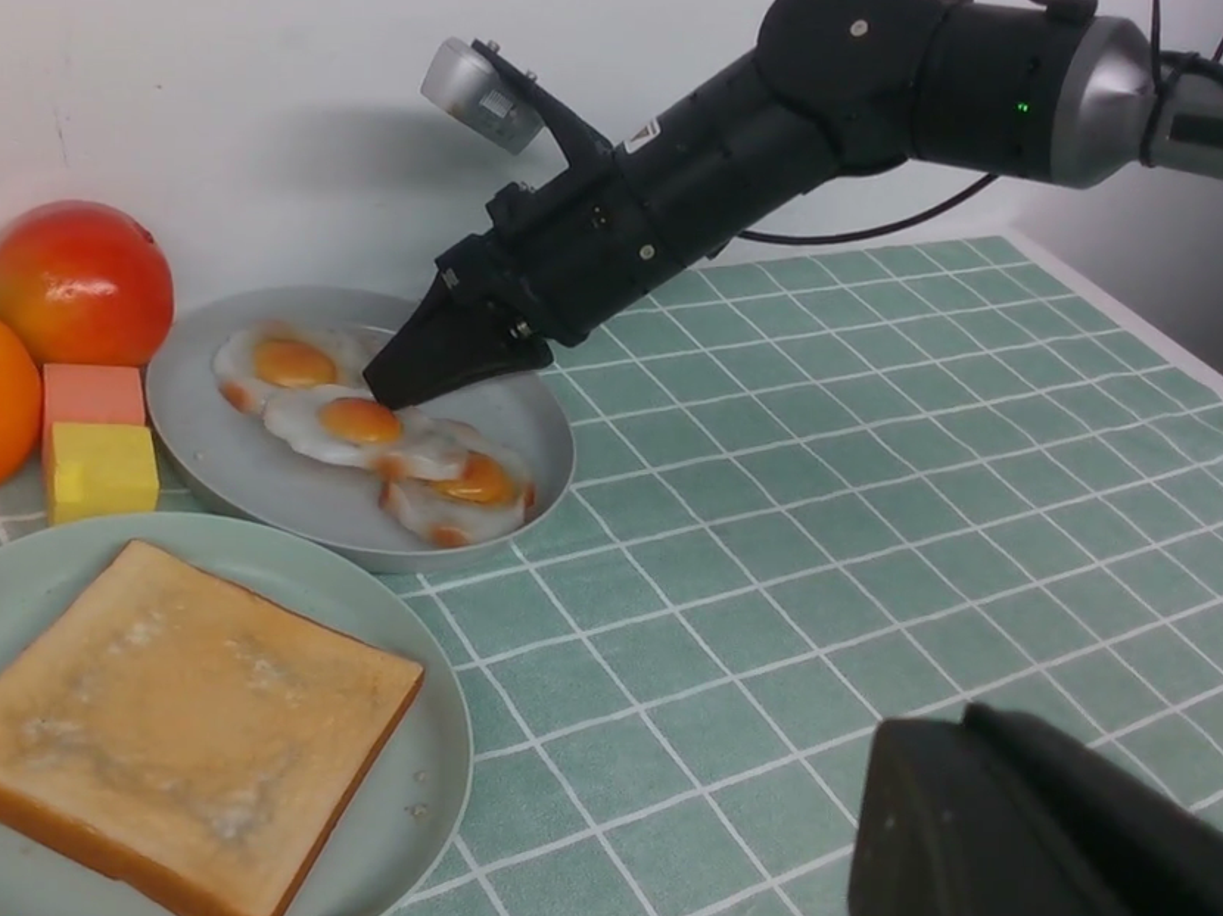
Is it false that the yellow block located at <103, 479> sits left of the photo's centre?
No.
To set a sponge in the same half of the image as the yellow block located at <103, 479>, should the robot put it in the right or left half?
Left.
